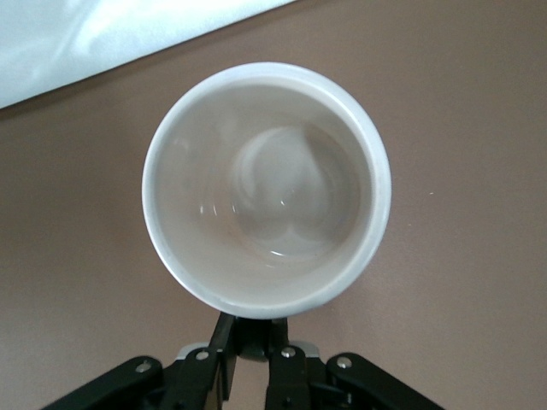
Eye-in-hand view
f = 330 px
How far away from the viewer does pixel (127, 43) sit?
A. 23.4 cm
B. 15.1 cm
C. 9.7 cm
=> A
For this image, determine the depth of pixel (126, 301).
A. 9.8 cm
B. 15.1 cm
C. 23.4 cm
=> C
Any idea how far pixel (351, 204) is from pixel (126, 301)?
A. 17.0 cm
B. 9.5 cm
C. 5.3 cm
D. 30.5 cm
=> A
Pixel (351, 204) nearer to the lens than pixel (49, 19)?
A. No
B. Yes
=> B
